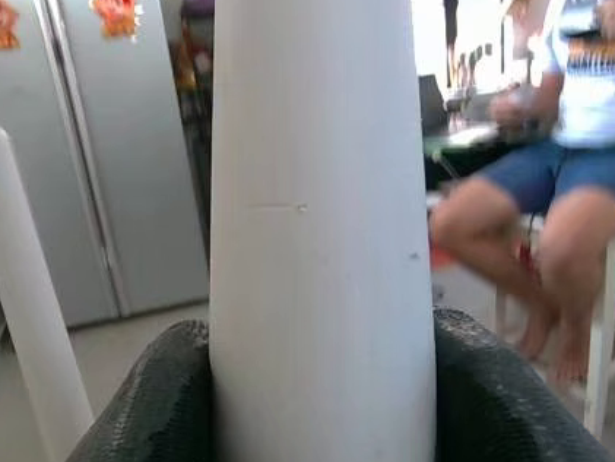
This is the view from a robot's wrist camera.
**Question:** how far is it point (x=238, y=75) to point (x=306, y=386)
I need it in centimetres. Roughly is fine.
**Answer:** 4 centimeters

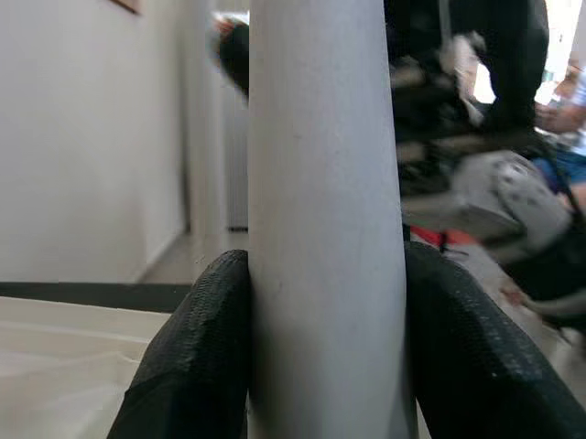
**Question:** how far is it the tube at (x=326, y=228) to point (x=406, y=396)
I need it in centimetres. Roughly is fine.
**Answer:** 4 centimeters

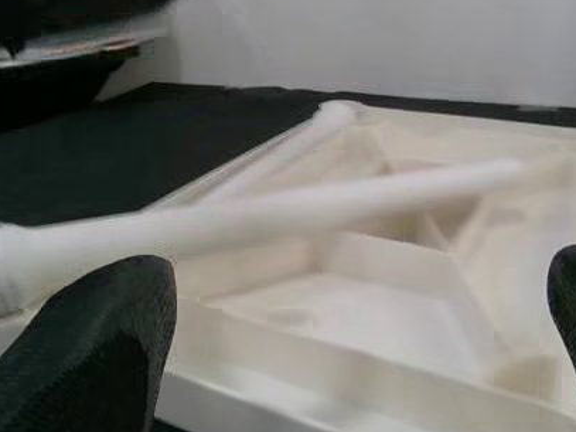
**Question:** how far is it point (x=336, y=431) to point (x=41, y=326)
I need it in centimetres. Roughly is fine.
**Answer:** 15 centimeters

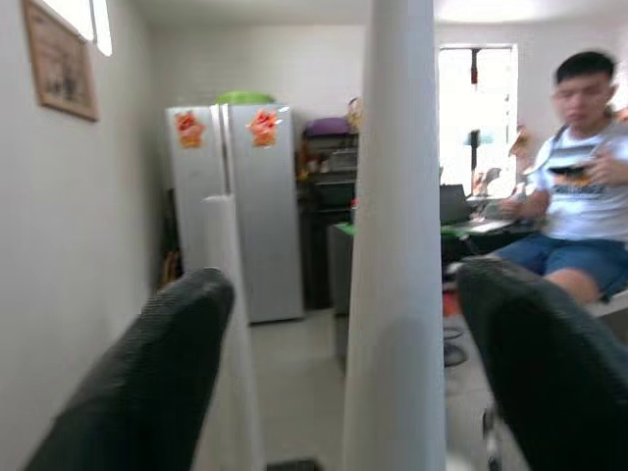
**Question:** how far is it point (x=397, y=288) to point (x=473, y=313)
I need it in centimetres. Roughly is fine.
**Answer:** 2 centimeters

